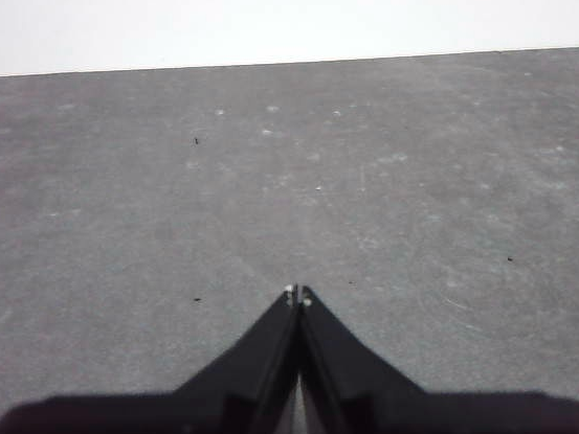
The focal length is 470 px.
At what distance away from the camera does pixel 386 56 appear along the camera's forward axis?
78.2cm

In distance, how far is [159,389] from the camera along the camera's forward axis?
0.252 metres

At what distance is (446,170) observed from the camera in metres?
0.453

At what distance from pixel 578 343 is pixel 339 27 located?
1.984 feet

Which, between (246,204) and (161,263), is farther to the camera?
(246,204)

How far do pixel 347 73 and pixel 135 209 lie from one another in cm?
43.5

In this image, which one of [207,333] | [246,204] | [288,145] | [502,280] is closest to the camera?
[207,333]

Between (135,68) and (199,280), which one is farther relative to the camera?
(135,68)

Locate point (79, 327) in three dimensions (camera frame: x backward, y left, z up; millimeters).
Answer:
(-287, 125, -66)

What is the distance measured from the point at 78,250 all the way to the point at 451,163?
34.3 cm

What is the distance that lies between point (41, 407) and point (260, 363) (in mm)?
40

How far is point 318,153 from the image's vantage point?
1.597 feet

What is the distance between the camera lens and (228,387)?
0.081m

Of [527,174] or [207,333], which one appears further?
[527,174]

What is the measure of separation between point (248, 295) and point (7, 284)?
0.524ft

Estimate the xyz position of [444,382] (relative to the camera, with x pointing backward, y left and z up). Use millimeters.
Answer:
(-254, -82, -88)

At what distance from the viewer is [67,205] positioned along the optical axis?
15.80 inches

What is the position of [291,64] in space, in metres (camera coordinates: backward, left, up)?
(-0.752, -0.003, 0.243)

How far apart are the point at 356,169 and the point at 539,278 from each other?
0.191 metres

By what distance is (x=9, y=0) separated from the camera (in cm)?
64.3

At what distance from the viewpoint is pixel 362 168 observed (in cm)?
45.8

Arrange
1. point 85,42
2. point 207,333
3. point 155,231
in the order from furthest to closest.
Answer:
point 85,42
point 155,231
point 207,333

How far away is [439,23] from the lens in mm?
767
